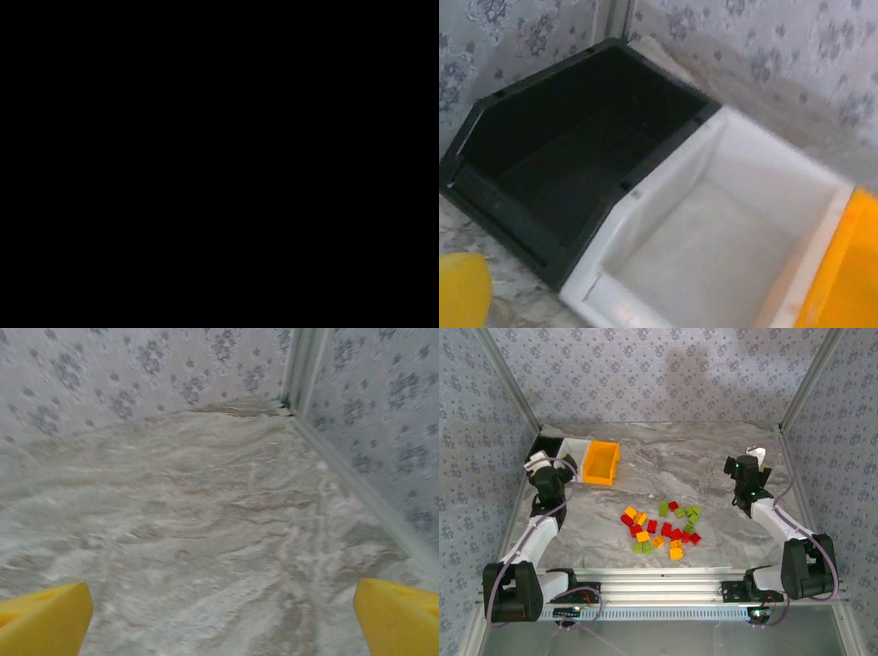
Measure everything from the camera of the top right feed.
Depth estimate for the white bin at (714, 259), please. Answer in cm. 34.0 cm, roughly.
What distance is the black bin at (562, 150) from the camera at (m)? Close to 0.376 m.
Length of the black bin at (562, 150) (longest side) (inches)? 7.2 in, roughly.
